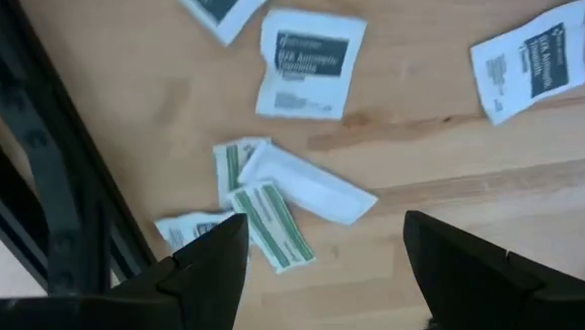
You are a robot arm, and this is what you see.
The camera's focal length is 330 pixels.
The distance between the lens and the point at [358, 125] is 19.5 cm.
As the crow flies, the point at [358, 125] to the point at [177, 169] is 11.4 cm.
The point at [486, 273] sits 6.7 cm from the camera.
The distance from the camera to the point at [26, 288] is 25.9 cm.
The point at [428, 241] appears at a camera distance of 9.0 cm.
Comparing how far the point at [456, 285] and the point at [22, 260] are from the camera, the farther is the point at [22, 260].
The distance between the camera and the point at [177, 169] comes out to 20.6 cm.
